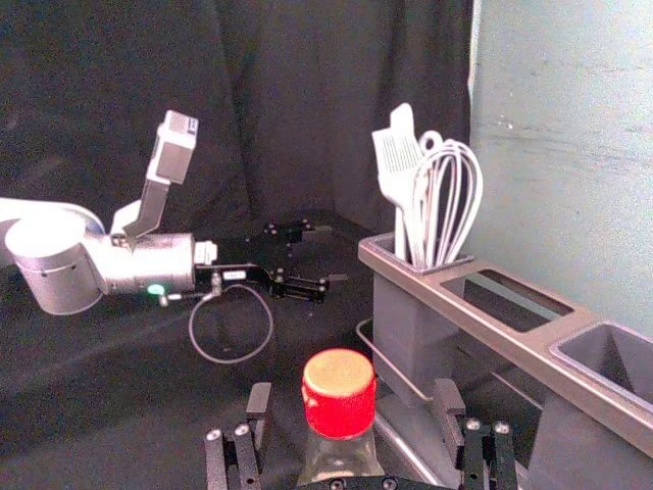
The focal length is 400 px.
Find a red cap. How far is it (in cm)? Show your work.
Location: (339, 383)
Endpoints: (338, 348), (338, 438)
Apparent size = 438 − 348 = 90 px
Physical size ≈ 3.6 cm
Distance from the camera = focal length × physical size ÷ apparent size = 400 × 3.6 ÷ 90 = 16.0 cm
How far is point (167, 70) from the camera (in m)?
0.68
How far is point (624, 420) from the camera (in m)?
0.15
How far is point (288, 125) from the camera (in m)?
0.81
